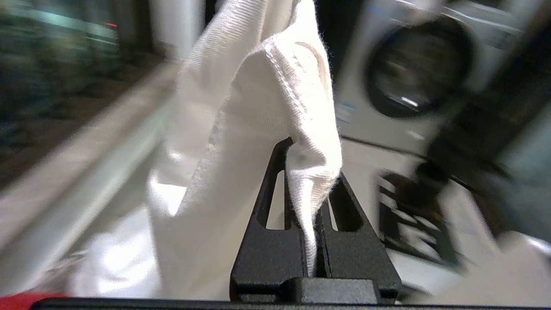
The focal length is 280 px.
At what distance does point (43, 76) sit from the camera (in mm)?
696

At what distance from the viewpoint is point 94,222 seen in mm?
819

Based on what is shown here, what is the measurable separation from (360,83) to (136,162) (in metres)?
1.033

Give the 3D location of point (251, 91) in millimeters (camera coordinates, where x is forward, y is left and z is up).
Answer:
(120, 11, 29)

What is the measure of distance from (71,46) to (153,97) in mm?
339

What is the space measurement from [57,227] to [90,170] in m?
0.159

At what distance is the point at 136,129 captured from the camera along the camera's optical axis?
36.72 inches

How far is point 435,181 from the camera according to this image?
0.508m

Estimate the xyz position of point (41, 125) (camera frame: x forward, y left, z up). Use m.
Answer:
(0.711, 0.602, 0.083)

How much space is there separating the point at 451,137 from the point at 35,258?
3.015 feet

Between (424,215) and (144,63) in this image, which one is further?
(144,63)

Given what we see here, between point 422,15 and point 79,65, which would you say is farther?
point 422,15

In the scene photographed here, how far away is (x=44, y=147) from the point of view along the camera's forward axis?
2.289 feet

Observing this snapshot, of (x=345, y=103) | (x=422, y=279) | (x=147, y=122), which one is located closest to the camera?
(x=422, y=279)

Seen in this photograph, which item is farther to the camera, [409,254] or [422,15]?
[422,15]

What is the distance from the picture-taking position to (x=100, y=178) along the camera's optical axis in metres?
0.816

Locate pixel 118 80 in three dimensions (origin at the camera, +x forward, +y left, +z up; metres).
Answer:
(0.964, 0.546, 0.269)

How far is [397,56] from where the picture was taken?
1.226 m

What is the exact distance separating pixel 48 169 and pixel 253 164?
78.7 cm

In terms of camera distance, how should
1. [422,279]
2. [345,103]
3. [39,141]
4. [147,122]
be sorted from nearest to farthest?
[422,279], [39,141], [147,122], [345,103]

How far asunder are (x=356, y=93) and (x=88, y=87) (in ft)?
3.620

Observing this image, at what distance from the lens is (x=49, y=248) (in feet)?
2.239

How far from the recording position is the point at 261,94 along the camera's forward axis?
0.118 meters
